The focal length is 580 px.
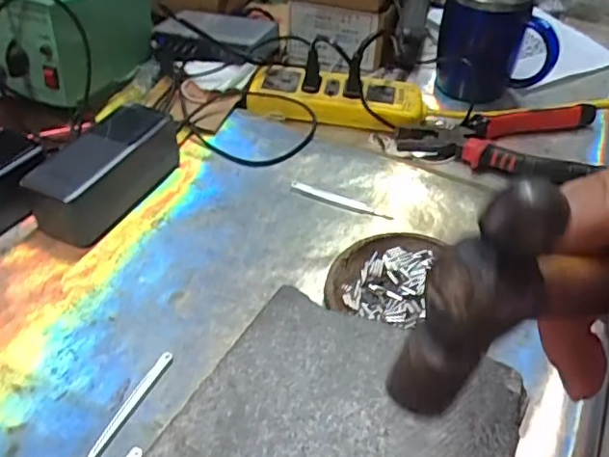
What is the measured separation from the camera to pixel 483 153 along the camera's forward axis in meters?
0.540

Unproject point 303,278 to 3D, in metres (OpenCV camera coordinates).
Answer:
(-0.001, 0.037, 0.434)

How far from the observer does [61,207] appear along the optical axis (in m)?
0.431

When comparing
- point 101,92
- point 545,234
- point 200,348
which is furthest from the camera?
point 101,92

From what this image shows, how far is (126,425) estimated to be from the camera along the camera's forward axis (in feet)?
1.141

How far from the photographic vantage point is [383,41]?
0.596m

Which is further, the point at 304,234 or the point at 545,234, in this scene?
the point at 304,234

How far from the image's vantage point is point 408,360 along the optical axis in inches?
5.82

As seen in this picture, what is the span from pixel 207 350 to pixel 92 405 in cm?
7.7

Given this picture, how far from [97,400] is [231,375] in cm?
10.6

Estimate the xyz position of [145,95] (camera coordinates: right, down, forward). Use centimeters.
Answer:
(-15.6, -12.9, 56.7)

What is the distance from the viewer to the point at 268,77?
595 millimetres

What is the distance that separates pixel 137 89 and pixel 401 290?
0.327 metres

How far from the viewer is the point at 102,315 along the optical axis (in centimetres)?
40.4

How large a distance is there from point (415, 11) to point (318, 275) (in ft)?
1.481

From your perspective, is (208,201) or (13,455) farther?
(208,201)

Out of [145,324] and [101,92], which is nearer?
[145,324]

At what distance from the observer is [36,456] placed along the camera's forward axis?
0.331 metres

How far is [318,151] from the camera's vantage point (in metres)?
0.536

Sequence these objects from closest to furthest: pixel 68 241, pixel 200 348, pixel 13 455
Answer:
pixel 13 455
pixel 200 348
pixel 68 241

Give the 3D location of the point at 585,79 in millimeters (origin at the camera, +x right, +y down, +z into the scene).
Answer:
(326, -173, 675)

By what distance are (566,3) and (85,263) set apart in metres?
0.689

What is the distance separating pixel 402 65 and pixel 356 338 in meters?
0.415
